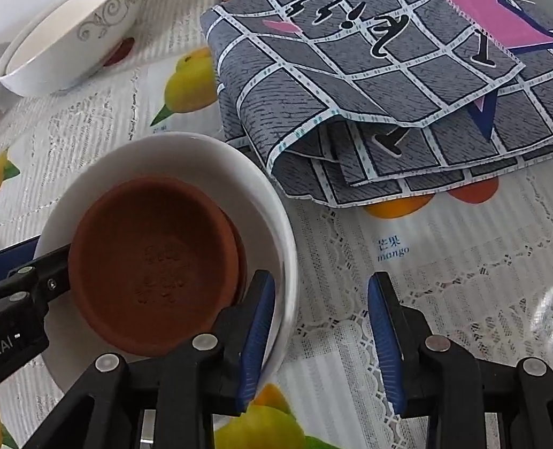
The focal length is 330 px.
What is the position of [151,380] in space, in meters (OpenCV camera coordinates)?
(-0.032, 0.039, 0.073)

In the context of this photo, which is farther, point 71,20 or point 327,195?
point 71,20

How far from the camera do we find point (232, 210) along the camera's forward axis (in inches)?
5.35

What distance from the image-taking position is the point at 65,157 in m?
0.234

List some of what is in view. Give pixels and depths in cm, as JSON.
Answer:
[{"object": "white bowl", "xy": [239, 175], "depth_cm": 12.5}, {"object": "folded grey cloth", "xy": [400, 79], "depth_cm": 16.0}]

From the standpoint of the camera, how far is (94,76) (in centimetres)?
27.7

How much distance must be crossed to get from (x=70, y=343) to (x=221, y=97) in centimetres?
15.6

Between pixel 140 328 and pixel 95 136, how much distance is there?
0.187 metres

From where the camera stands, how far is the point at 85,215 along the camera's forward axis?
12.6cm

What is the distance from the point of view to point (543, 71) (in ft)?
0.459

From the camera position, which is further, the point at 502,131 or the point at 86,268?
the point at 502,131

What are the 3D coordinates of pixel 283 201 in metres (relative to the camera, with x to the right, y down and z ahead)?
(0.004, -0.012, 0.177)

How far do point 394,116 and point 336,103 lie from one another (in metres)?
0.044

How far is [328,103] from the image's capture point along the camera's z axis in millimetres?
115

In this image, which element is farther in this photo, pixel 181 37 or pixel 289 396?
pixel 181 37

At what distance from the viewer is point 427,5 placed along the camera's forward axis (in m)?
0.170

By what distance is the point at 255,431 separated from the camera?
0.135 meters

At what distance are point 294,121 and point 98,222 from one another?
0.092m
